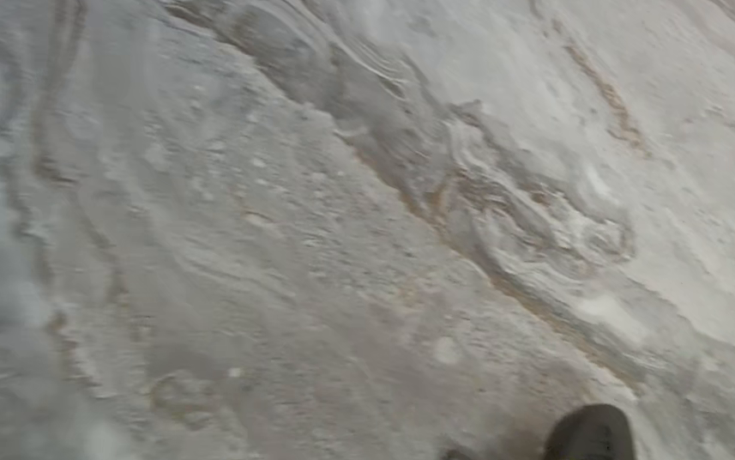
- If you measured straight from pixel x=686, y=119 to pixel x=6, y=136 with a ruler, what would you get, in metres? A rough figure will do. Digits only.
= 0.31
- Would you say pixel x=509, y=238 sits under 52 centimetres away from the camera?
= Yes.
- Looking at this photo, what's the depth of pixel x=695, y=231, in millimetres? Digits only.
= 272
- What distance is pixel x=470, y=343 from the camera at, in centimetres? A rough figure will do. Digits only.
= 23
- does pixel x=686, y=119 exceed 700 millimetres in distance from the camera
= No.
